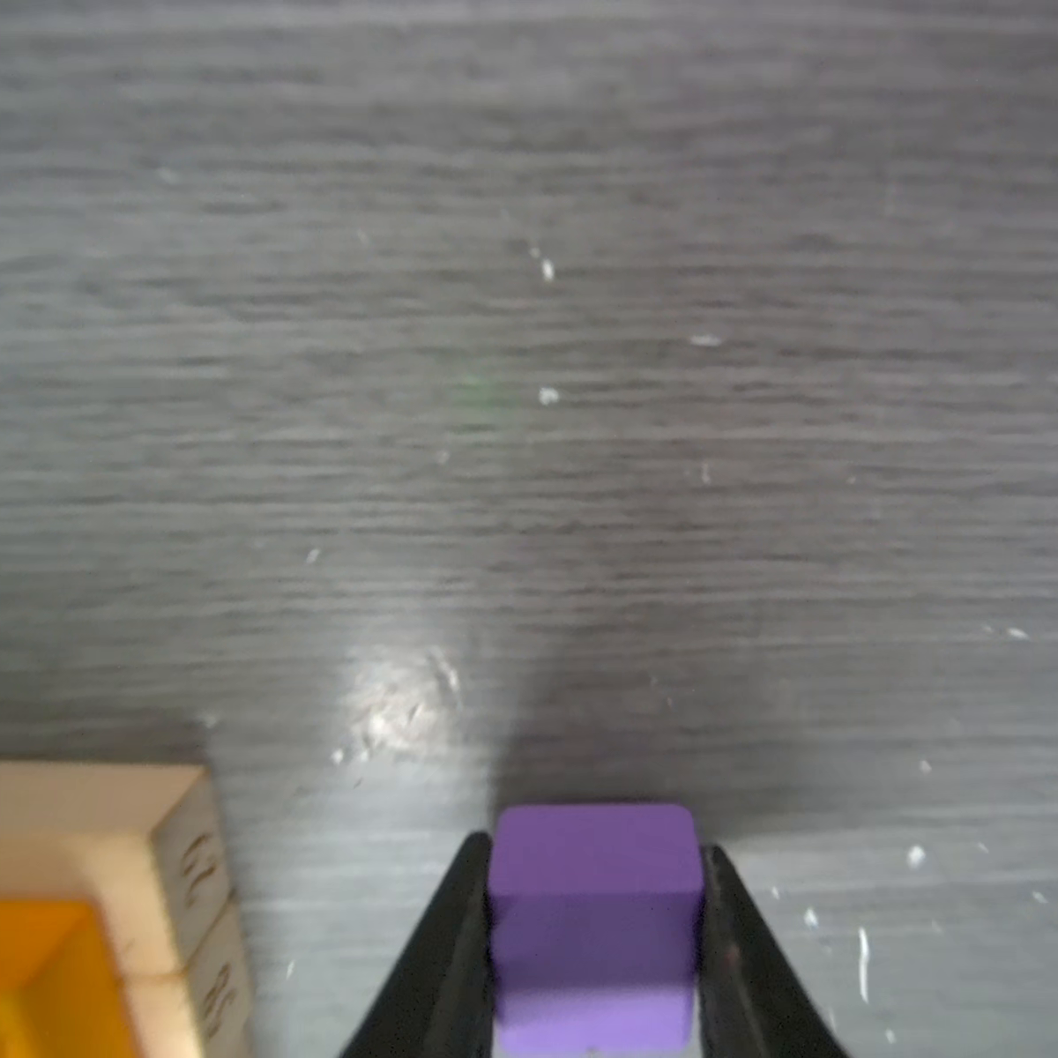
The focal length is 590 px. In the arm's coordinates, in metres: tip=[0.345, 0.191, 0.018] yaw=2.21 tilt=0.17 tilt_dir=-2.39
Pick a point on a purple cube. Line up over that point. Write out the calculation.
Purple cube: at (593, 915)
Spot straight below the gripper: (607, 872)
Offset right in the picture ≈ -0.002 m
Offset up in the picture ≈ 0.008 m, ignoring height (the point only appears below the landing spot because of the viewpoint)
Picture right, in the arm's axes = (cos(yaw), sin(yaw)) = (cos(2.21), sin(2.21)) = (-0.597, 0.803)
Picture up, in the arm's axes = (-sin(yaw), cos(yaw)) = (-0.803, -0.597)
Move = offset right * picture right + offset up * picture up = -0.002 * (-0.597, 0.803) + 0.008 * (-0.803, -0.597) = (-0.005, -0.006) m
Goal = tip + move = (0.345, 0.191) + (-0.005, -0.006) = (0.340, 0.185) m
Distance to move = sqrt((-0.005)^2 + (-0.006)^2) = 0.008 m
Lined up before the move (within 0.02 m)? 0.008 < 0.02, so yes
